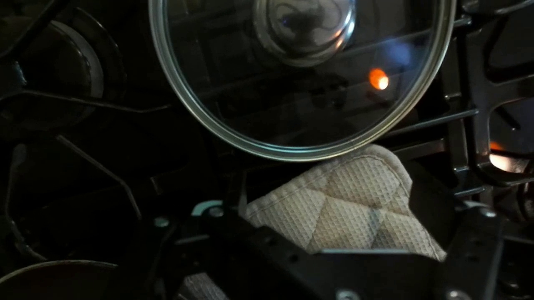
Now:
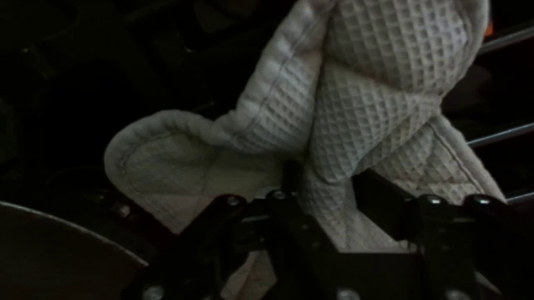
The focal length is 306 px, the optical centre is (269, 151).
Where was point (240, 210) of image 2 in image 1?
on the gripper
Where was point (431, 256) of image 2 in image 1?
on the gripper
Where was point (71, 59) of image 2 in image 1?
[175, 184]
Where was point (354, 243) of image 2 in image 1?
out of view
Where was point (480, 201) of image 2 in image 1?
on the gripper
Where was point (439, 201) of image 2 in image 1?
on the gripper
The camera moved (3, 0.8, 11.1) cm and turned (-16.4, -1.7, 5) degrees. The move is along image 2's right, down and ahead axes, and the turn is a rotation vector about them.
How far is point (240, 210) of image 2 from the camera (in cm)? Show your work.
In image 1: it moves with the camera, so can't triangulate
Depth by eye ~ 12.0 cm
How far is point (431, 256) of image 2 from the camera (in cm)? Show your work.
In image 1: it moves with the camera, so can't triangulate
Depth by eye ~ 8.5 cm
